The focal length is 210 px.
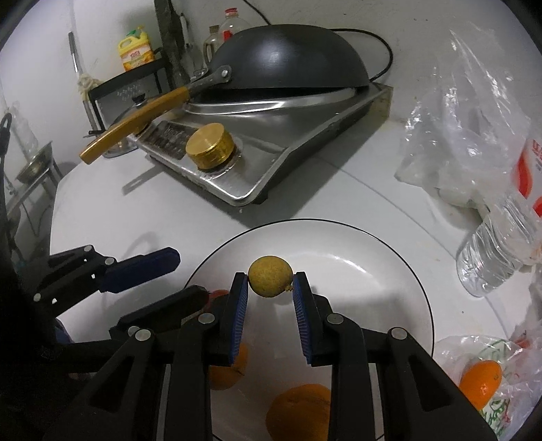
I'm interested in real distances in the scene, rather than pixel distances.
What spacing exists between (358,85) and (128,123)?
0.335 metres

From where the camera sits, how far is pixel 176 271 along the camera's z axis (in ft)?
0.607

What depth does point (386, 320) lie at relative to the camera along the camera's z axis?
126 mm

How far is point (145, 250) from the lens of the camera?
20.5 centimetres

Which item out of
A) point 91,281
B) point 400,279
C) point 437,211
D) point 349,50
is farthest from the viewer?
point 349,50

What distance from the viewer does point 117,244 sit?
0.214 metres

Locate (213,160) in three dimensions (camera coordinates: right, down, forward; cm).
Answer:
(-4.5, -4.7, 15.8)

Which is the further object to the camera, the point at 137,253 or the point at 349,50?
the point at 349,50

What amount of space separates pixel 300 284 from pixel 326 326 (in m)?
0.033

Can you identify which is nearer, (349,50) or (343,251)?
(343,251)

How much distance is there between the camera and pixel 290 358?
0.123 meters

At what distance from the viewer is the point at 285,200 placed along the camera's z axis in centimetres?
23.4

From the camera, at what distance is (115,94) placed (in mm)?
664

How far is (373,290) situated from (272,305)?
79mm

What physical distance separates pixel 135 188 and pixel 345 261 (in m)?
0.319

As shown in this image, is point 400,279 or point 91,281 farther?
point 400,279

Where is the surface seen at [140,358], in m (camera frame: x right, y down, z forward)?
(-0.044, 0.046, 0.050)

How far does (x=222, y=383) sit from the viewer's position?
0.303ft

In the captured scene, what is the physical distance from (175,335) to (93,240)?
0.870ft

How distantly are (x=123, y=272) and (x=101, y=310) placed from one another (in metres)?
0.117

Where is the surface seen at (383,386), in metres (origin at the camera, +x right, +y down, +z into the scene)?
(0.041, 0.059, 0.051)

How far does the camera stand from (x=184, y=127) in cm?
22.8

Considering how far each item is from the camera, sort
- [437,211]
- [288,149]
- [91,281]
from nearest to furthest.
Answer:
1. [91,281]
2. [288,149]
3. [437,211]
